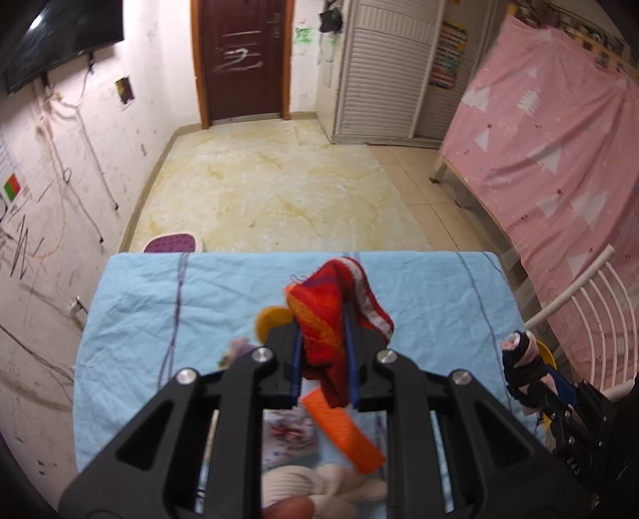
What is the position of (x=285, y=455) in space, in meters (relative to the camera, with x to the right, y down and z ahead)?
(-0.028, 0.152, 0.135)

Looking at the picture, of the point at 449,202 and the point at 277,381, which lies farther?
the point at 449,202

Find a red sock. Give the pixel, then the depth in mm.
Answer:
(331,314), 99 mm

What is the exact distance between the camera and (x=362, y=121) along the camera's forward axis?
1859mm

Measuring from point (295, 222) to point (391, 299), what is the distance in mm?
1155

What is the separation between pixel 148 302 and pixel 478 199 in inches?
66.01

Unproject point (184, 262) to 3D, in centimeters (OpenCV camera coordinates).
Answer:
(-17.1, 1.3, 27.0)

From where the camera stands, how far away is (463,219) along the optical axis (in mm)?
1552

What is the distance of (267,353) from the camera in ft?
0.251

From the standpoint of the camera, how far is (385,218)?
1.464m

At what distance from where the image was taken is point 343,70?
1.448m

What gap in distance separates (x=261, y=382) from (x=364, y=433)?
0.176 meters

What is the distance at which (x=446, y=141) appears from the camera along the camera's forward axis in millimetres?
1504

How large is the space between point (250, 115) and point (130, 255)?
240.7 centimetres

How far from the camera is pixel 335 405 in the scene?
9.7cm

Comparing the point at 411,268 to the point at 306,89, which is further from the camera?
the point at 306,89

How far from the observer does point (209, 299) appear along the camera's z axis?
0.246m

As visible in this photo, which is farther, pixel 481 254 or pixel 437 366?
pixel 481 254
